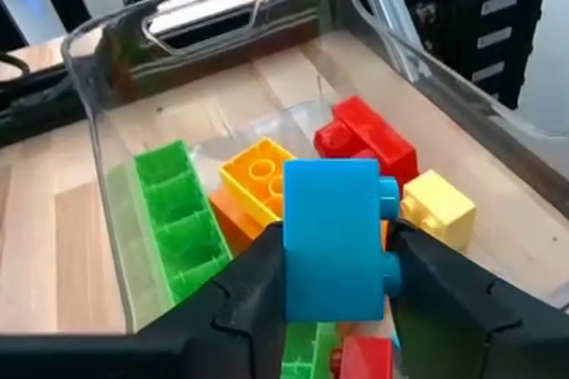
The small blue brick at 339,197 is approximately 1.8 cm in width.
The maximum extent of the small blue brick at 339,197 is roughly 3.1 cm.
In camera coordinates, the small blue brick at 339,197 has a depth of 8.9 cm.
